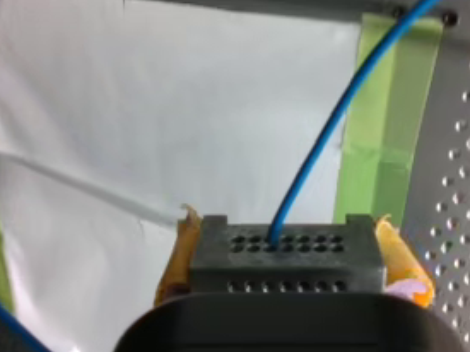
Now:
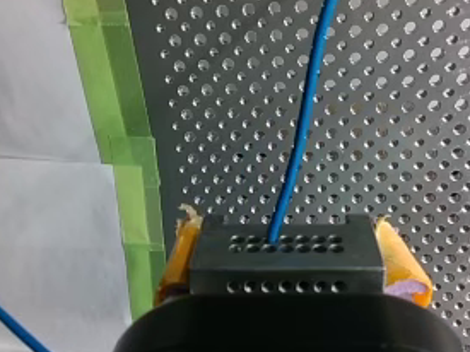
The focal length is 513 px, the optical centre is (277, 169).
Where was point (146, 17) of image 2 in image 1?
[434, 166]
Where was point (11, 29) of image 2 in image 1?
[278, 136]
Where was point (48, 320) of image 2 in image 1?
out of view
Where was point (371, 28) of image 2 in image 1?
out of view
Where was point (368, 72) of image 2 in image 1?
out of view
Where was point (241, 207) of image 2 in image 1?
out of view
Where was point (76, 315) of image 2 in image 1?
out of view
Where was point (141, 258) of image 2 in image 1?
out of view
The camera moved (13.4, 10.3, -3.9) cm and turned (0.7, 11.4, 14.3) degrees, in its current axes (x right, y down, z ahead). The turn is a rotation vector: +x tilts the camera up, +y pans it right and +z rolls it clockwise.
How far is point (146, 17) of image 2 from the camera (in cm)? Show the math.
Same point in image 1: (434, 166)
Lens distortion: small
Corrected for the turn = (434, 166) rotated by (-0.7, -11.4, -14.3) degrees = (324, 147)
Parallax in x = 324 - 146 = 178 px
Pixels from centre = 324 - 277 = 47 px
Depth = (focal length * move right - pixels from centre * move ahead) / parallax = (513 * 13.4 - 47 * (-3.9)) / 178 = (6874.2 - (-183.3)) / 178 = 7057.5 / 178 = 39.6 cm
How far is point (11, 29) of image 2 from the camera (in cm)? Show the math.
Same point in image 1: (278, 136)
Lens distortion: small
Corrected for the turn = (278, 136) rotated by (-0.7, -11.4, -14.3) degrees = (168, 155)
Parallax in x = 168 - 11 = 157 px
Pixels from centre = 168 - 277 = -109 px
Depth = (focal length * move right - pixels from centre * move ahead) / parallax = (513 * 13.4 - (-109) * (-3.9)) / 157 = (6874.2 - 425.1) / 157 = 6449.1 / 157 = 41.1 cm
